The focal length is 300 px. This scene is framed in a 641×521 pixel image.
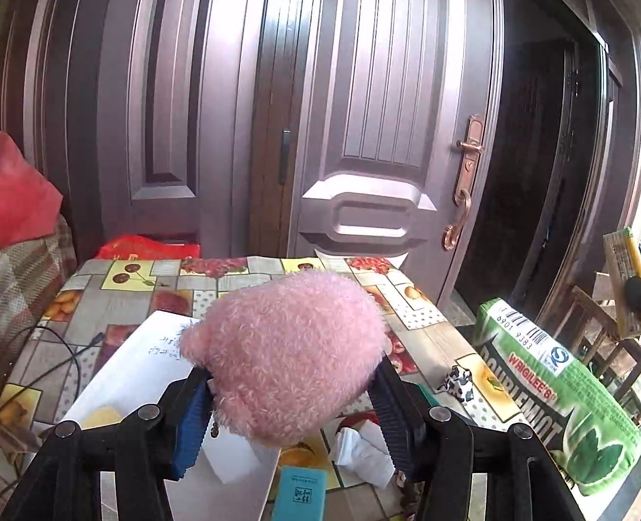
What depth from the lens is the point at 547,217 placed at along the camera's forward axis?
1426 millimetres

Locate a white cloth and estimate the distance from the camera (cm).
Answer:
(363, 452), 29.4 cm

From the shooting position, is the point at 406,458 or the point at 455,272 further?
the point at 455,272

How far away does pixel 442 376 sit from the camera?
1.554 ft

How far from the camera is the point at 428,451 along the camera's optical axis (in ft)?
0.209

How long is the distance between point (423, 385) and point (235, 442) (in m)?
0.318

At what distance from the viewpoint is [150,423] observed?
62 millimetres

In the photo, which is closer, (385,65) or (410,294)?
(410,294)

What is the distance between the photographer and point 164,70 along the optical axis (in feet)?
2.138

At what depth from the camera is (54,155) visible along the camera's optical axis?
0.513m

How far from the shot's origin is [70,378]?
308 mm

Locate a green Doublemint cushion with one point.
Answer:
[560,404]

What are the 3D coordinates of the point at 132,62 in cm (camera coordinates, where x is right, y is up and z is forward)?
(-52.2, 59.7, 60.7)

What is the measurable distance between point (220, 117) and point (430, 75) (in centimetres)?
70.5

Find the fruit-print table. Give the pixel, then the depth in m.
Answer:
[424,316], 0.628 m

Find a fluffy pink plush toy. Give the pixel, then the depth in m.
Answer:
(287, 355), 0.090 m

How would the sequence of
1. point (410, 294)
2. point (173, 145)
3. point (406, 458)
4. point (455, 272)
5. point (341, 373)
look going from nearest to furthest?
point (406, 458) < point (341, 373) < point (410, 294) < point (173, 145) < point (455, 272)

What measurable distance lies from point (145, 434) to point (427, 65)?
44.25 inches

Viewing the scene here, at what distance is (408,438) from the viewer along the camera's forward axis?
2.68 inches

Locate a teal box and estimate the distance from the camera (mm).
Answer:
(299,496), 236 mm

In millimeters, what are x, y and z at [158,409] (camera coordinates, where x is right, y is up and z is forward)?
(-45, -42, 68)

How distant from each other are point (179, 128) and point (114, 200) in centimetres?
31.3

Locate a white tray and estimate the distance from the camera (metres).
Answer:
(136, 384), 0.339 metres
